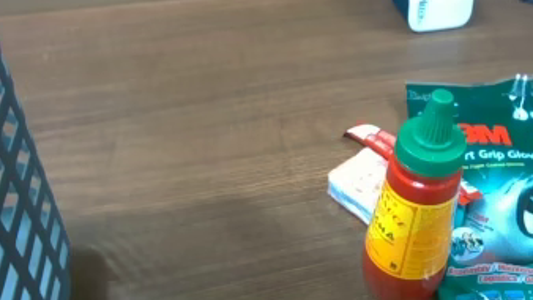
To grab the packet seen at <525, 286>, should the gripper move toward the left or right side of the image? right
Which side of the green lid is the packet seen at <525, 286> not on, left or right? left
Would turning the camera left swing it away from or toward the sauce bottle seen at <406, 253>? away from
To drag the green lid toward the middle of the image, which side of it do you hold, right or left? left
